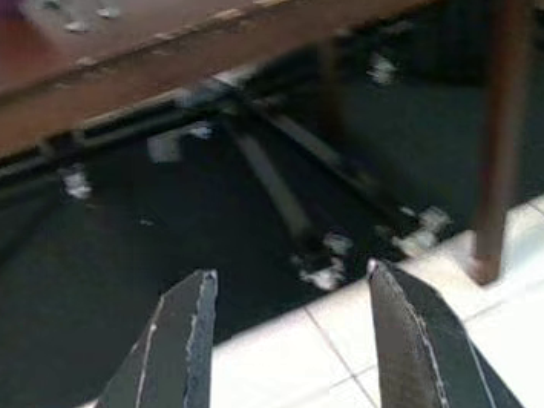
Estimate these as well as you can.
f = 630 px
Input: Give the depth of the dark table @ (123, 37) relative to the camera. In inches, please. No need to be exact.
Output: 26
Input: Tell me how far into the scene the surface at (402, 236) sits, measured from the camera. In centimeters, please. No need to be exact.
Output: 115
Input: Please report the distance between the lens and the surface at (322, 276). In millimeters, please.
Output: 1139
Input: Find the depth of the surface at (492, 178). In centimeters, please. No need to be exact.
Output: 100
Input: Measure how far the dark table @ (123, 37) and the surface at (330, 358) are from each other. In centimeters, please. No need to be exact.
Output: 65
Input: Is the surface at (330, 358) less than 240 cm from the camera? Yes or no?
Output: Yes
